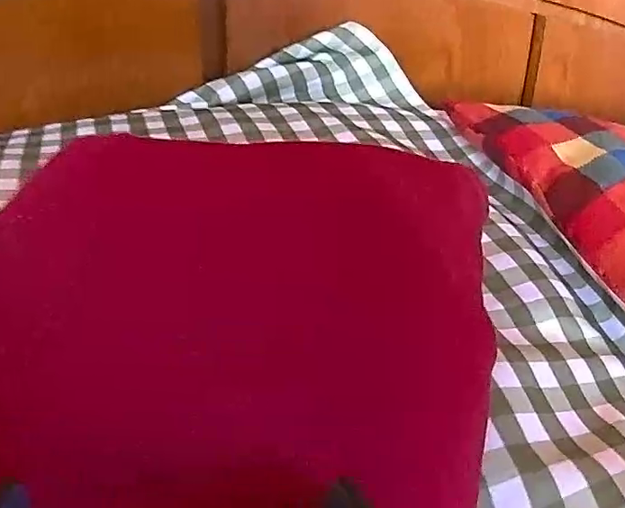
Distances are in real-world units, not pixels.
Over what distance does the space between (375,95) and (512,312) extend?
1.066 feet

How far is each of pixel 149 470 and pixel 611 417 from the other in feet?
0.719

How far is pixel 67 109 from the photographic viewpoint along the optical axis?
18.83 inches

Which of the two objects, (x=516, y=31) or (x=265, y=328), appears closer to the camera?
(x=265, y=328)

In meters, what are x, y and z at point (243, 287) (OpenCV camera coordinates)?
(-0.024, 0.012, 0.194)

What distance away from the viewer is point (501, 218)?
15.20 inches

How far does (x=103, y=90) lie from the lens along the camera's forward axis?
48.4 centimetres

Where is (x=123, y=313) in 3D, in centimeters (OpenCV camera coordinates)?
(-6.1, 1.9, 17.3)

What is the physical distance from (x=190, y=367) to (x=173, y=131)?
1.049 ft

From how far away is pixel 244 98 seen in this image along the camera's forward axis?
517 millimetres

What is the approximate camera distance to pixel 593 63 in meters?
0.693

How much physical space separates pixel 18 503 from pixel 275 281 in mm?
123

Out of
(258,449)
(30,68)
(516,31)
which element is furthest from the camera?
(516,31)

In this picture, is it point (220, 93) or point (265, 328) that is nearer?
point (265, 328)

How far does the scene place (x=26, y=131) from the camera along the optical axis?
441 millimetres

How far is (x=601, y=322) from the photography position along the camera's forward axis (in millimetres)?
302

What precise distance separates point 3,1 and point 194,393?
43.5 cm

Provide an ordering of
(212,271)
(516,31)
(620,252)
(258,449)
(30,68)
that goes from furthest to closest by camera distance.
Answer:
(516,31)
(30,68)
(620,252)
(212,271)
(258,449)

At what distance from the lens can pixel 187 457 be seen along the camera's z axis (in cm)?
13.7

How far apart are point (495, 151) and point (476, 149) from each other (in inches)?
1.04

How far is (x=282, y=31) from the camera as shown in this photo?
52.6 cm

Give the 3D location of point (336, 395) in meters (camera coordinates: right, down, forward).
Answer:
(0.008, 0.042, 0.163)

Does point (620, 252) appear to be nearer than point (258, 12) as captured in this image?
Yes
